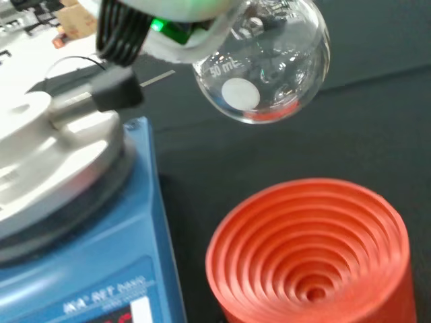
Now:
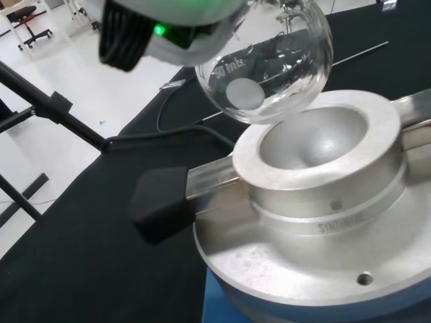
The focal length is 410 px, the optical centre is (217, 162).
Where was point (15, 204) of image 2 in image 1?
out of view
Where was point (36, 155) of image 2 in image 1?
out of view
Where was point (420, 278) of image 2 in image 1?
[31, 202]
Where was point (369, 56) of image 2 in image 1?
[158, 84]
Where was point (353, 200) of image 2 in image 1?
[6, 161]
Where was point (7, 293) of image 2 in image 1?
out of view
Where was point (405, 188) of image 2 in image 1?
[57, 154]
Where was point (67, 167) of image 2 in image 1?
out of view
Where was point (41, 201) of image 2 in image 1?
out of view
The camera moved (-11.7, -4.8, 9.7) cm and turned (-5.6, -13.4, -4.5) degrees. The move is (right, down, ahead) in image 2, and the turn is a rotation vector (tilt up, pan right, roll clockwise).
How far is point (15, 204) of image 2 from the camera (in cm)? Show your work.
Same point in image 1: out of view, so can't triangulate
Depth by eye ~ 214.9 cm
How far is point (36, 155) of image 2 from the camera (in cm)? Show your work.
Same point in image 1: out of view, so can't triangulate
Depth by eye ~ 271.0 cm
